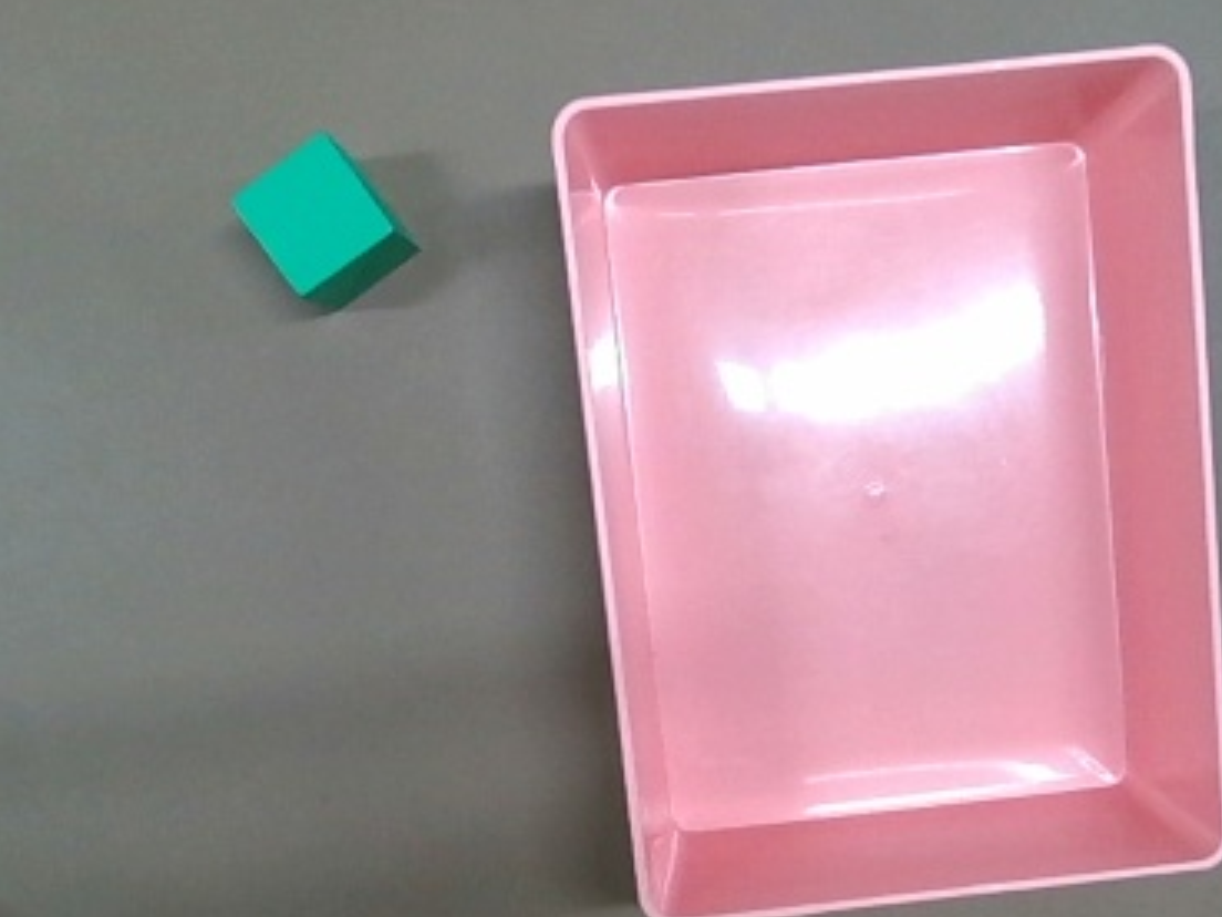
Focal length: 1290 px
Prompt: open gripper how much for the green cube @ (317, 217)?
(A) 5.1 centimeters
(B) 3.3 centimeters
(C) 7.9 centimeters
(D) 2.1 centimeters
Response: (A)

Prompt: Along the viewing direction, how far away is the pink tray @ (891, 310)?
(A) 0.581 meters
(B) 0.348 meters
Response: (A)

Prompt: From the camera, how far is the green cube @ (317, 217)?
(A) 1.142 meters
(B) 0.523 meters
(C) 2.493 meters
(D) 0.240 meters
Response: (B)

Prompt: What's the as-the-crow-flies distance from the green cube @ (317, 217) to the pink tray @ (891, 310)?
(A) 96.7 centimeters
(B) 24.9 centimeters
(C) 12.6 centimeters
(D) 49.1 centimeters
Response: (B)

